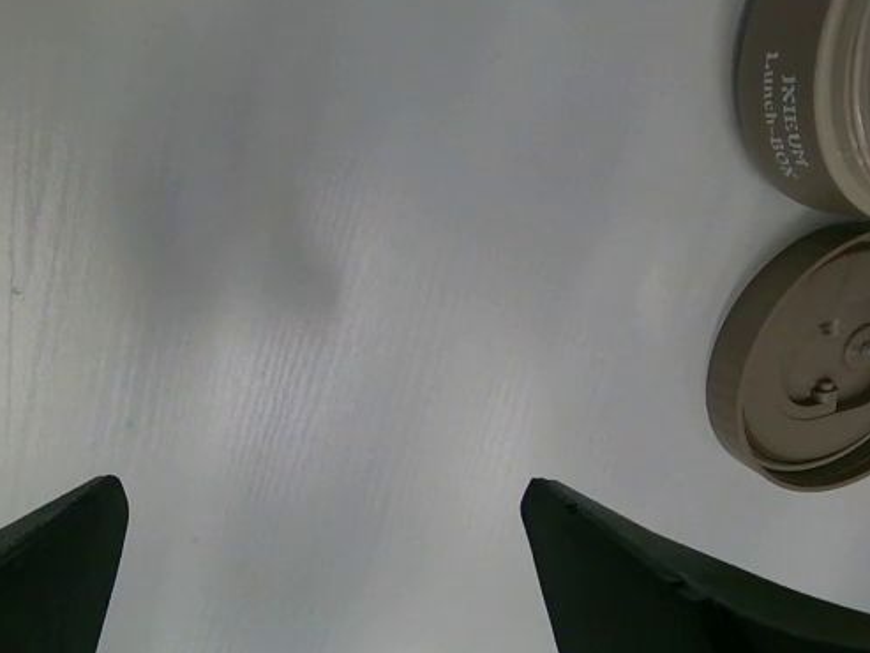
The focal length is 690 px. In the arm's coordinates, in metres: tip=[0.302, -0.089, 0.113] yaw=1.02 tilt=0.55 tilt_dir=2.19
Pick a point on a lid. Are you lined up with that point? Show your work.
Lid: at (803, 376)
Going straight down, the gripper lands at: (263, 362)
Error right in the picture ≈ 0.234 m
Error up in the picture ≈ -0.017 m
Picture right, in the arm's axes = (cos(yaw), sin(yaw)) = (cos(1.02), sin(1.02)) = (0.523, 0.852)
Picture up, in the arm's axes = (-sin(yaw), cos(yaw)) = (-0.852, 0.523)
Move = error right × picture right + error up × picture up = 0.234 × (0.523, 0.852) + (-0.017) × (-0.852, 0.523) = (0.137, 0.190) m
New position = tip + move = (0.302, -0.089) + (0.137, 0.190) = (0.439, 0.101) m
Length of the move = √(0.137² + 0.190²) = 0.234 m
Lined up (within 0.02 m)? 0.234 ≥ 0.02, so no
